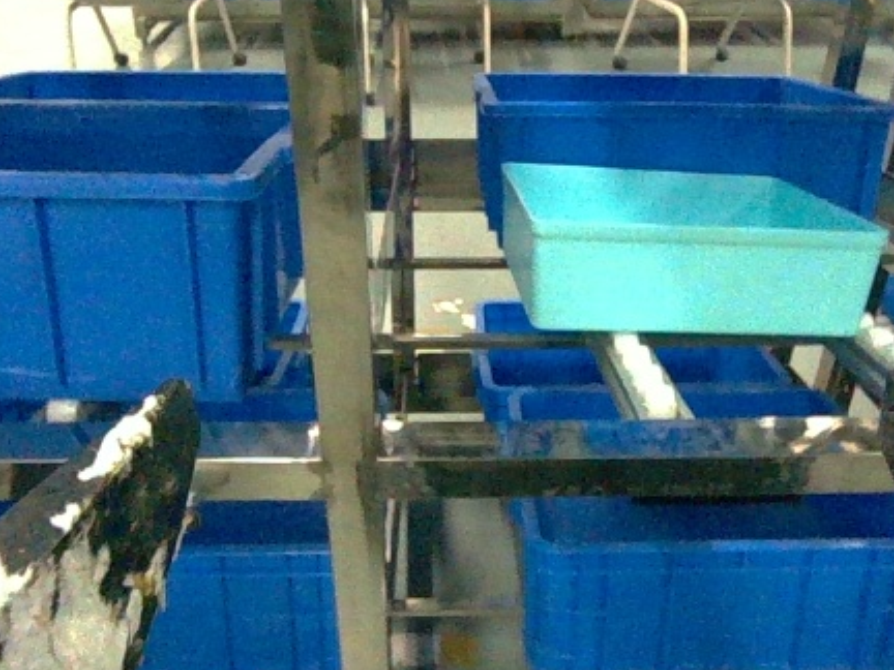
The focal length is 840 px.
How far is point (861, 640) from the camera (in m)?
0.843
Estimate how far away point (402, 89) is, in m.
1.193
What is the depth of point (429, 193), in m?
1.276
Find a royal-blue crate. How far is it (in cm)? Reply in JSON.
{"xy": [247, 617], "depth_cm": 84.3}
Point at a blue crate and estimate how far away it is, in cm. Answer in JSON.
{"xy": [841, 137], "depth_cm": 94.0}
